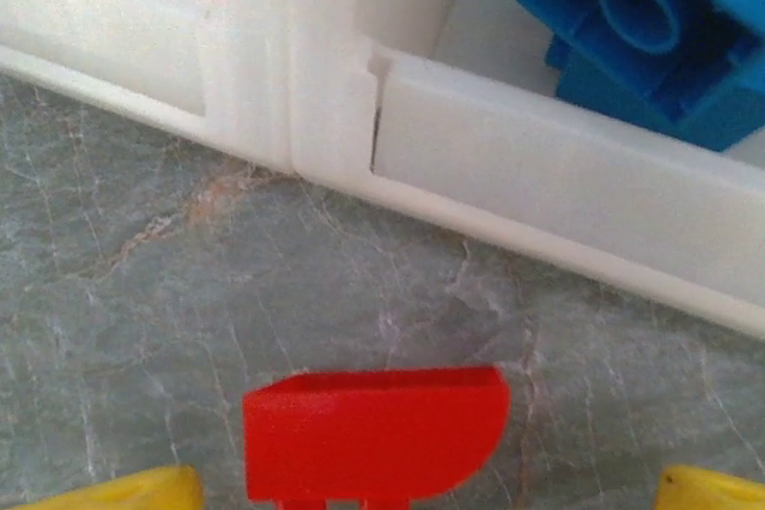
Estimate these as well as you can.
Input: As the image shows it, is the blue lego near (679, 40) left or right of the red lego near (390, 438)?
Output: right
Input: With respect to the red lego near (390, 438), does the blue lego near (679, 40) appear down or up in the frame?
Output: up
